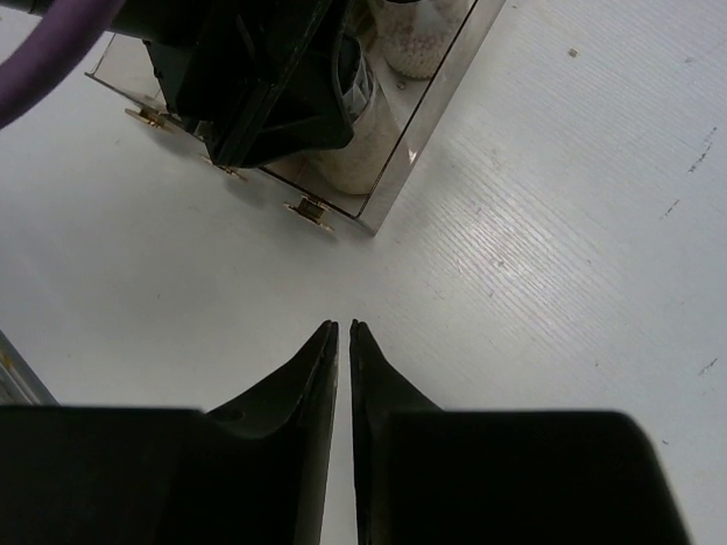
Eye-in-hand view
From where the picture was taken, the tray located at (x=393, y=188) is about 335 mm away.
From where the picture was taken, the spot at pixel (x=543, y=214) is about 317 mm away.
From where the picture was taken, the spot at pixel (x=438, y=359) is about 323 mm away.
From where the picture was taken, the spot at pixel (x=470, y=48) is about 339 mm away.
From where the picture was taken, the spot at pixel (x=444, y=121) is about 339 mm away.
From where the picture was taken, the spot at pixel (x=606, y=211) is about 307 mm away.
